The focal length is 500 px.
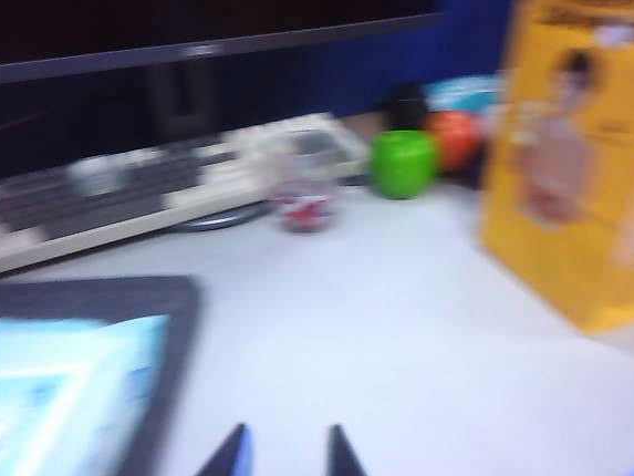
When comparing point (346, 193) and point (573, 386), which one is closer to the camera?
point (573, 386)

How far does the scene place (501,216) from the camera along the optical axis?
1.431ft

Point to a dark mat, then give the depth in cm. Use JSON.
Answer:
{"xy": [142, 297], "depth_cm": 40.4}

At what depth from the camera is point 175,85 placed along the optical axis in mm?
601

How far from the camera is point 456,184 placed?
23.75 inches

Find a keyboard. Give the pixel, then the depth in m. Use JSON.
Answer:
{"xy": [108, 190], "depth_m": 0.534}

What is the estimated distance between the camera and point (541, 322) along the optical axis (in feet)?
1.253

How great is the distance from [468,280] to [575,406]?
5.63 inches

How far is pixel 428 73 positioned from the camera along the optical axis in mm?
819

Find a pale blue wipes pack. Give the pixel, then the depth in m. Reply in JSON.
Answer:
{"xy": [52, 401], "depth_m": 0.257}

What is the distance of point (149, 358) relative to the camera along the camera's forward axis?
1.033ft

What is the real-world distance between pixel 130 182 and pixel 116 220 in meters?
0.063

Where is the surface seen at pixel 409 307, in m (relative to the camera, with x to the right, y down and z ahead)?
(0.076, 0.057, 0.408)

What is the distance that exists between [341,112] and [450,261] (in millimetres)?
391

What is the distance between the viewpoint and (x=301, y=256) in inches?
19.18

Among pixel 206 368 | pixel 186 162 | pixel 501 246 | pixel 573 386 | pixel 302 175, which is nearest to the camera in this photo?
pixel 573 386

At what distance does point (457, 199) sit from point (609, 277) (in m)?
0.244

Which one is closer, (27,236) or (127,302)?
(127,302)

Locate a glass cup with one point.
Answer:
(303,190)

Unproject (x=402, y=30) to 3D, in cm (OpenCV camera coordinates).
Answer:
(10.5, -25.6, 61.4)

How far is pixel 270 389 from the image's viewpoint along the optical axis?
1.127 feet

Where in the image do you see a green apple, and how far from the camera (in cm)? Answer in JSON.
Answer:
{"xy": [405, 163], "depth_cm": 55.2}
